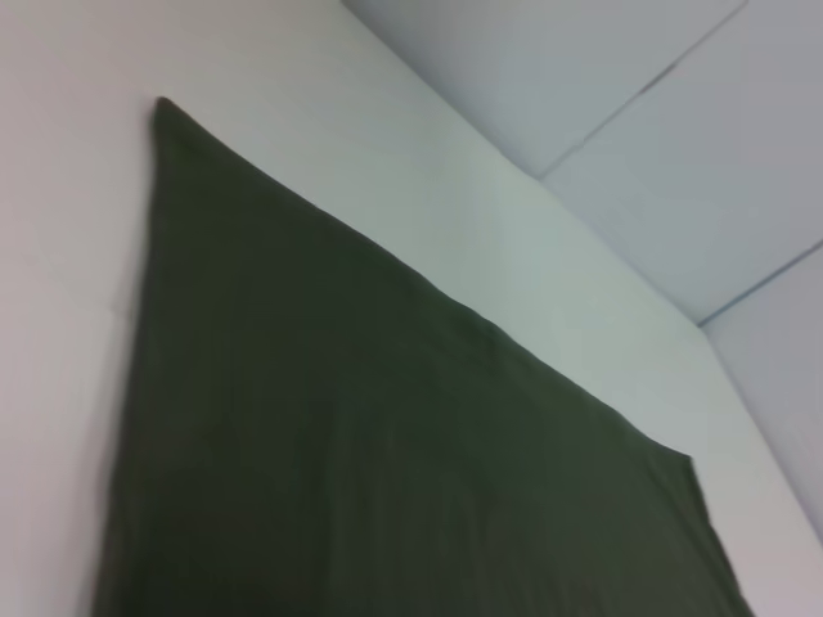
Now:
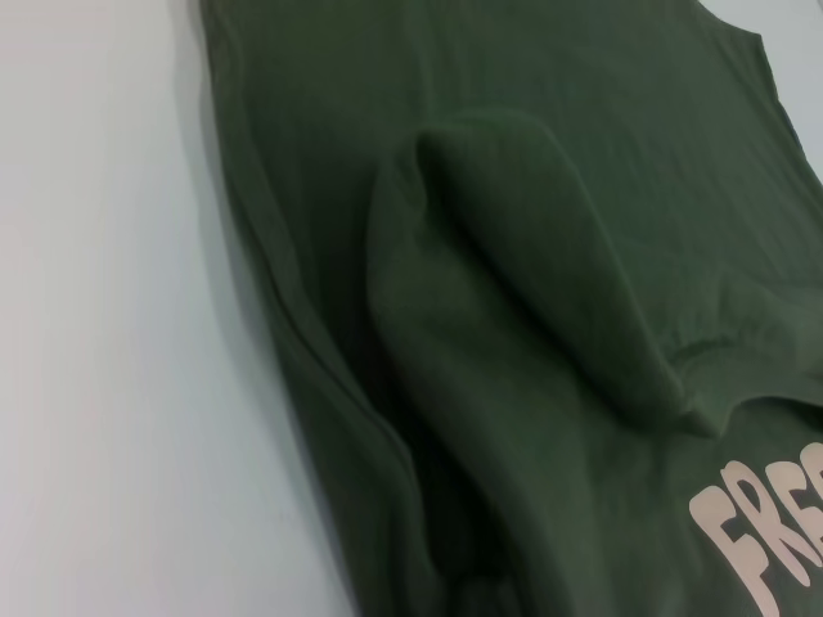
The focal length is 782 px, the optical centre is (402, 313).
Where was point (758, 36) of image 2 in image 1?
[687, 457]
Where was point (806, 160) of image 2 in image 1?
[736, 592]
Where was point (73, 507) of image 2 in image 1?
out of view
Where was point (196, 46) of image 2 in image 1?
[89, 522]
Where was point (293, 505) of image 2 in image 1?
out of view
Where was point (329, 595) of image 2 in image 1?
out of view
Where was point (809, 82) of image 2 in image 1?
[738, 498]
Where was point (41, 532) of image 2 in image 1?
out of view
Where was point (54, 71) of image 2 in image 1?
out of view
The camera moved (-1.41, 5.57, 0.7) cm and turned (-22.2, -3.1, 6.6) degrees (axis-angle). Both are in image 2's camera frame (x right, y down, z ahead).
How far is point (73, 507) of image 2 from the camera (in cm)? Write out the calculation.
In image 1: out of view, so can't triangulate
Depth ≈ 15.2 cm
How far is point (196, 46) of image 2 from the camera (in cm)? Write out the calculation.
In image 1: (89, 522)
Lens distortion: small
With the camera's turn undone = (89, 522) rotated by (22.2, 3.1, -6.6) degrees = (154, 244)
Disparity in y = 244 − 46 = 198 px
Pixels from centre = 244 − 313 = -69 px
Depth = (focal length × move down − pixels from centre × move ahead) / disparity = (782 × 5.57 − (-69) × 0.7) / 198 = (4355.74 − (-48.3)) / 198 = 4404.04 / 198 = 22.2 cm
